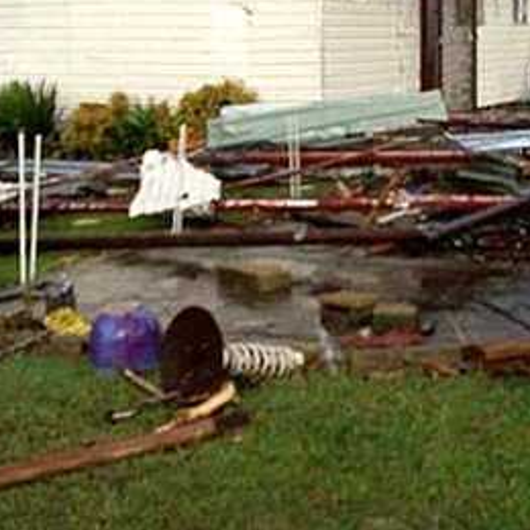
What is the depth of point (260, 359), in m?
5.359
